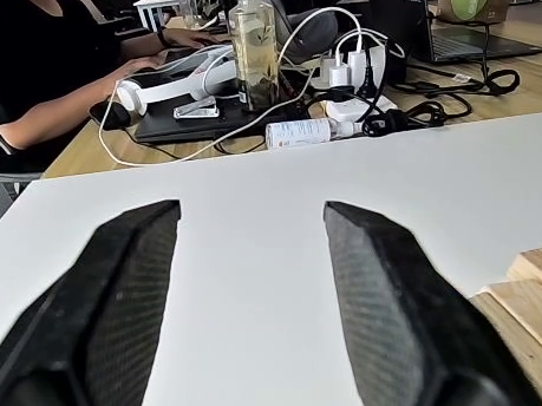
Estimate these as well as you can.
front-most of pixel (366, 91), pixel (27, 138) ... Pixel (366, 91)
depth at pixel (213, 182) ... 0.451 m
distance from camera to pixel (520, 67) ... 0.756 m
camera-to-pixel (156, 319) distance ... 0.079 m
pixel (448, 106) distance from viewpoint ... 0.613 m
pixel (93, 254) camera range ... 0.066 m
